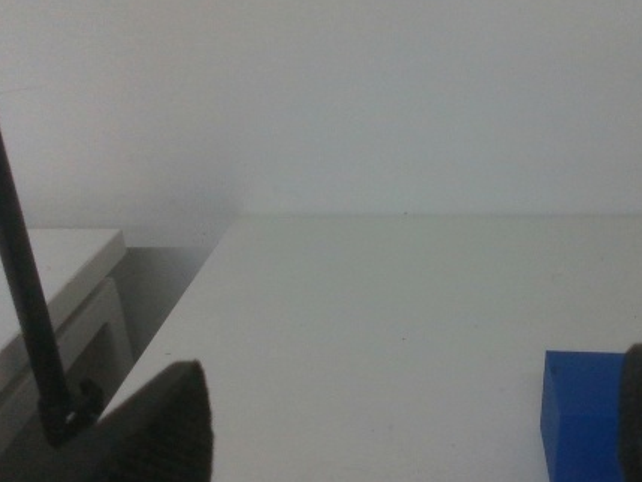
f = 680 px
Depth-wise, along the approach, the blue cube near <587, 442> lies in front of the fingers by 15.3 cm.
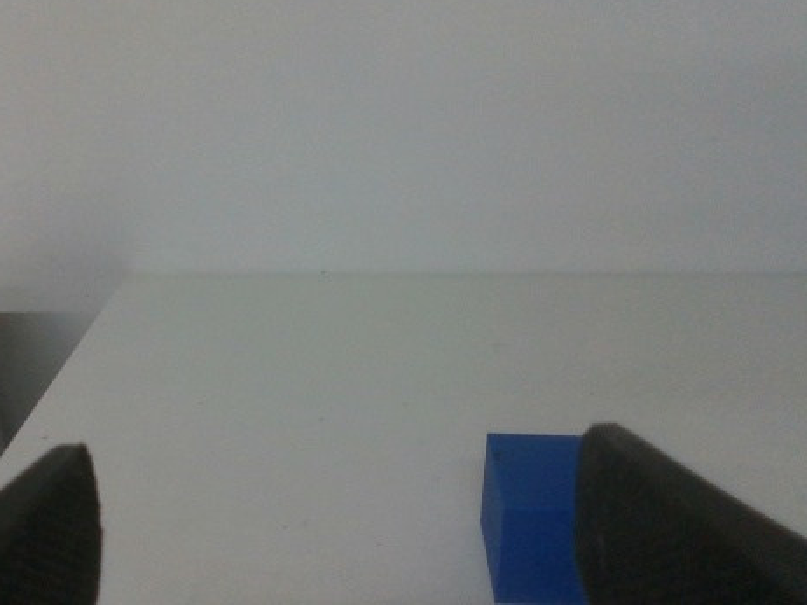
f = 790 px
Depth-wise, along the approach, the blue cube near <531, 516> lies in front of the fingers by 15.0 cm.
